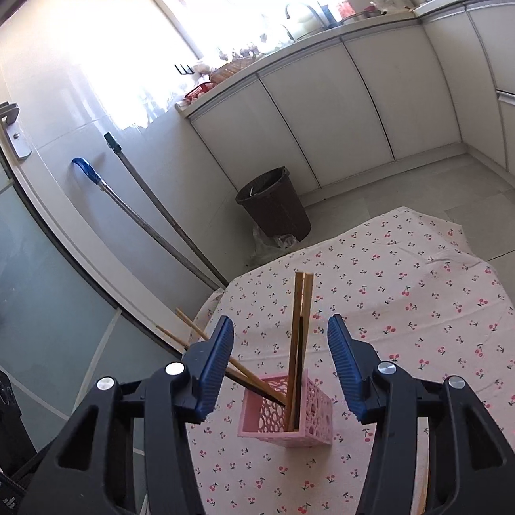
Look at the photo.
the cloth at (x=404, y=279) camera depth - 35.8 cm
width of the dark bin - 21.3 cm
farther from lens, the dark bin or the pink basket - the dark bin
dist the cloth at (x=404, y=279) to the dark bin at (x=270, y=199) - 68.9 cm
